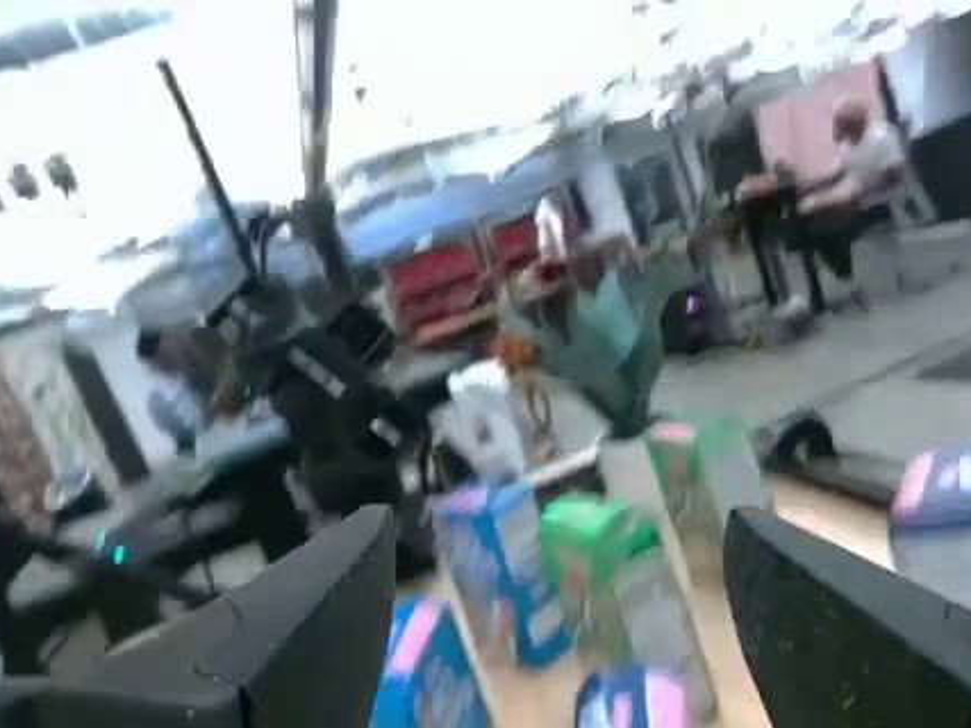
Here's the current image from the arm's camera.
<question>Would a 0.19 meters advance of the TCP along its approach vector fall short of the blue box located at (490, 515)?</question>
<answer>Yes.</answer>
<question>Give me the side offset to the blue box located at (490, 515), measured from the fingertips. (Unit: m) Use a full sentence.</question>
<answer>The left/right gap between the gripper fingers and the blue box located at (490, 515) measures 0.015 meters to the left.</answer>
